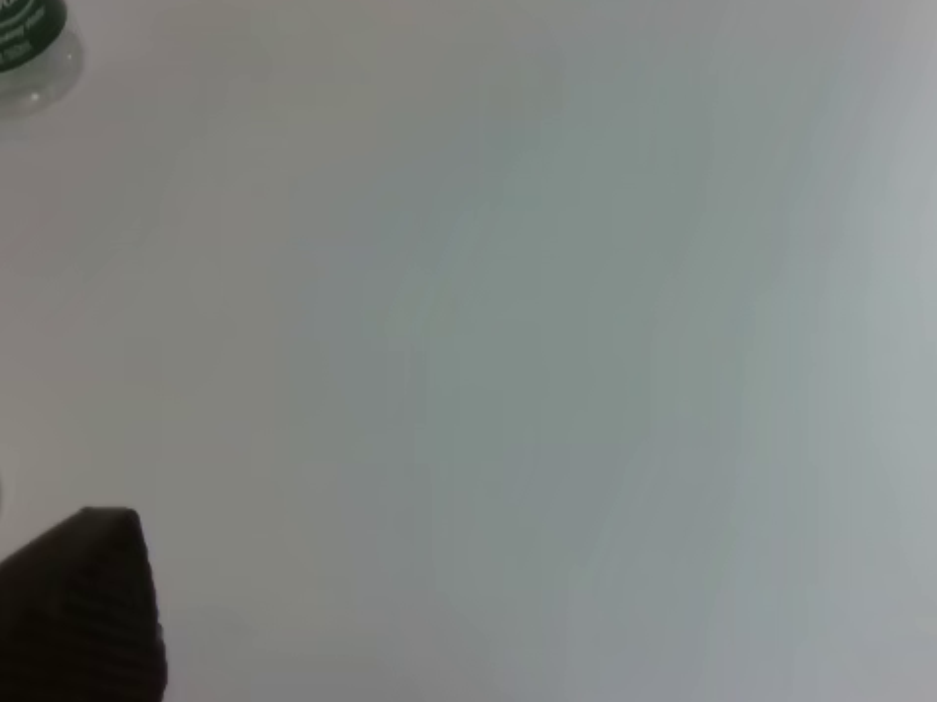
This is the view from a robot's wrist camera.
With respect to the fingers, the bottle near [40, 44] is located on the left.
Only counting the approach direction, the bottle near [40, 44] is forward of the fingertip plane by 359 mm.
